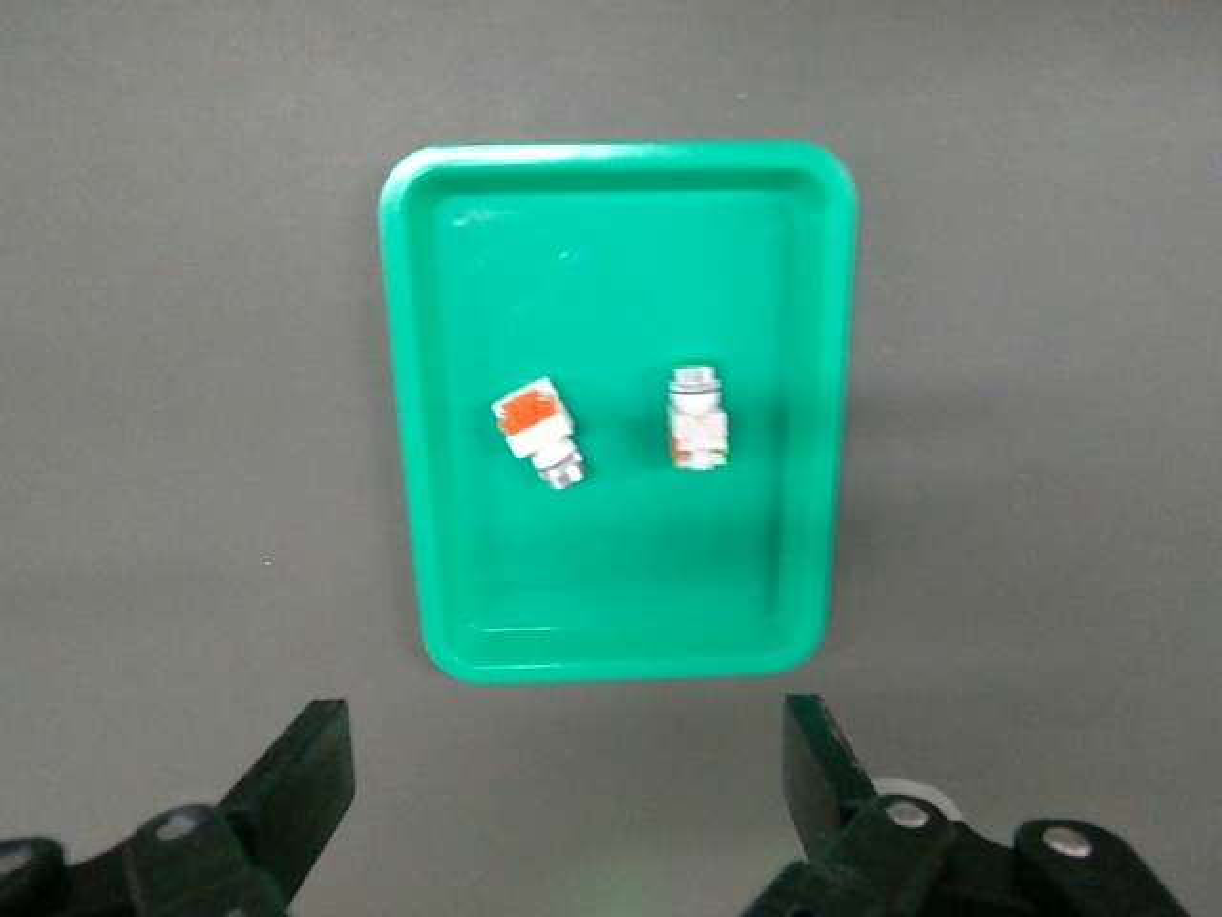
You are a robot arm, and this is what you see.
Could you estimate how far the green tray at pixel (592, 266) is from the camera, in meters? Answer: 0.442
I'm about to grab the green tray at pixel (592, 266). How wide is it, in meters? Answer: 0.263
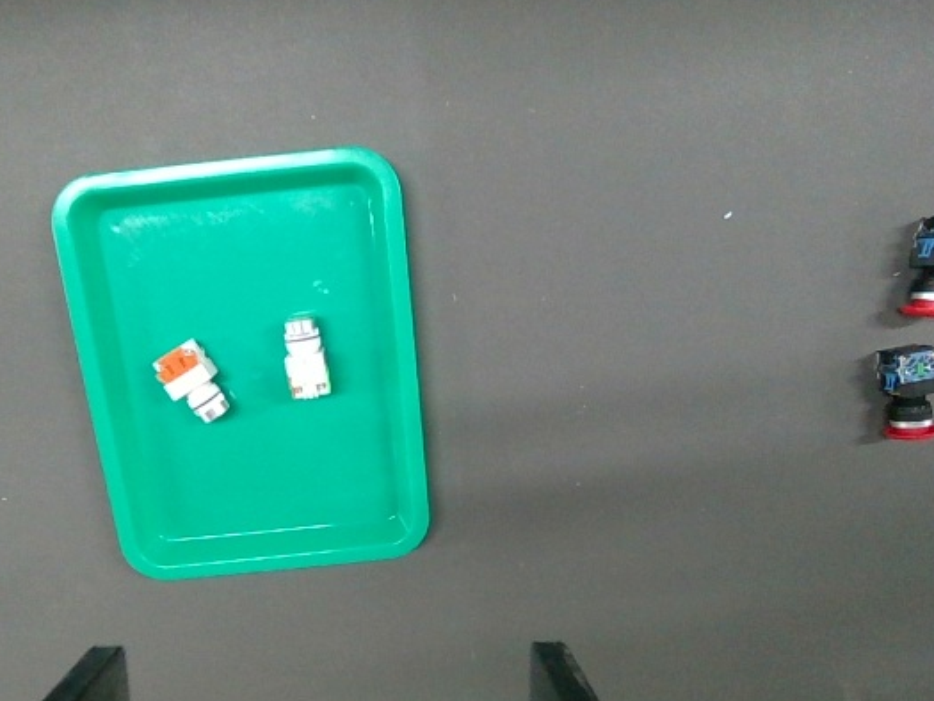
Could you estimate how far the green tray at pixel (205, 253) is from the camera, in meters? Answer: 0.548
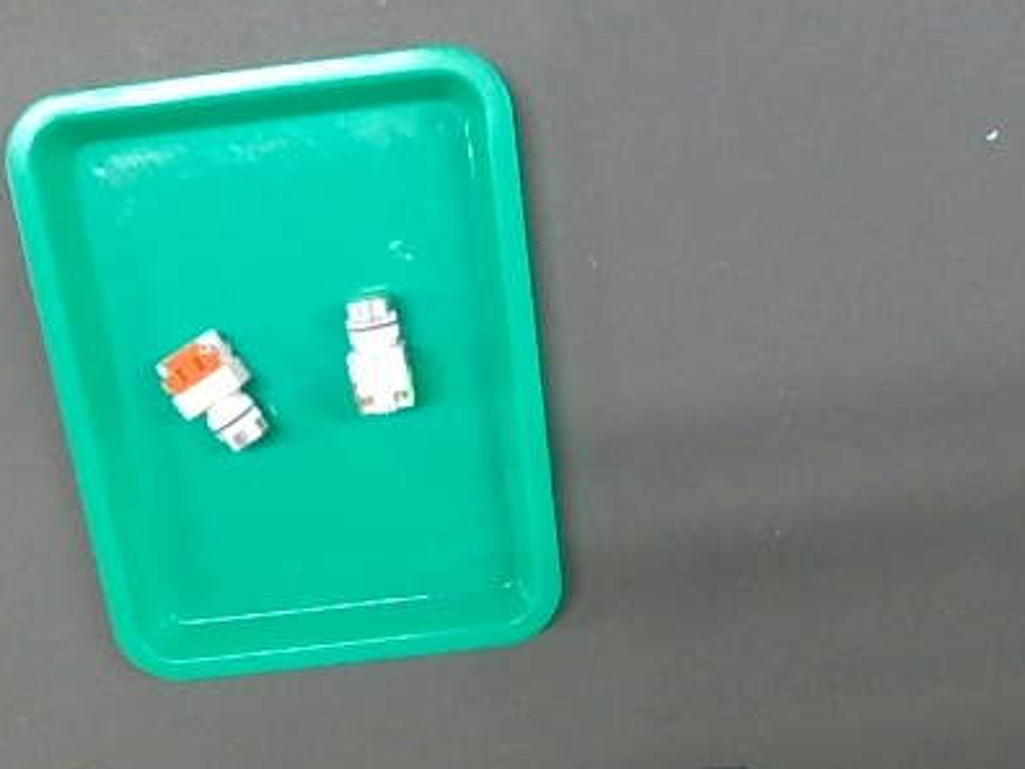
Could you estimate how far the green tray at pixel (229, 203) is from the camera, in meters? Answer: 0.548
